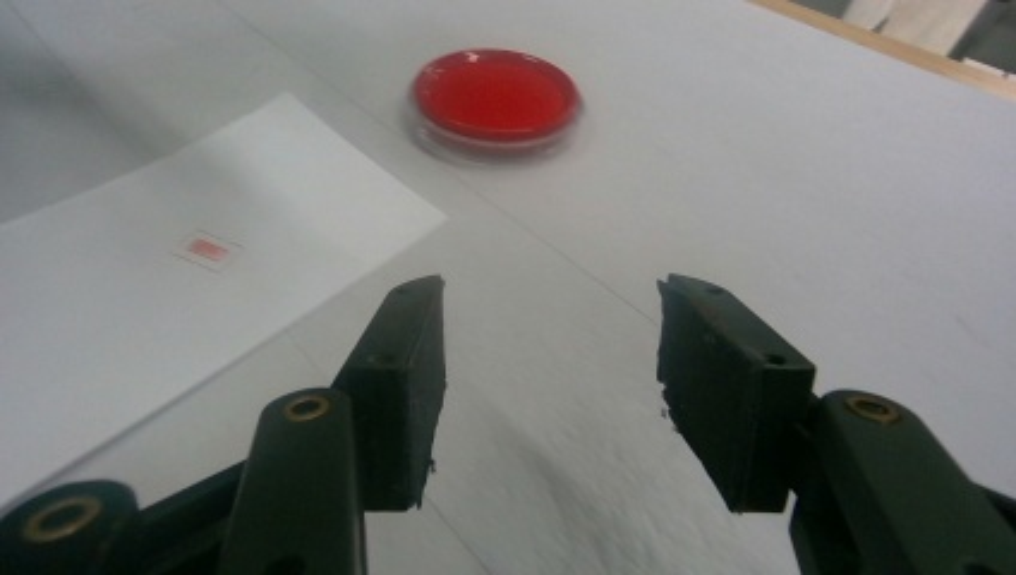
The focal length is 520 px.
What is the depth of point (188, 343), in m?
0.154
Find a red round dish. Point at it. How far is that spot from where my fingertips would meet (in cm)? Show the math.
Where the fingertips would meet: pixel (548, 317), depth ≈ 11.2 cm
Red round dish: pixel (494, 94), depth ≈ 23.7 cm
Forward = object depth − fingertip depth = 23.7 − 11.2 = 12.5 cm
Right of the fingertips ≈ -1.4 cm
Down from the fingertips ≈ -9.4 cm
Total distance = √(forward² + right² + down²) = √(12.5² + (-1.4)² + (-9.4)²) = 15.7 cm
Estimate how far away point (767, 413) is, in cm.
7.0
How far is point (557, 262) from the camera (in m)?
0.188
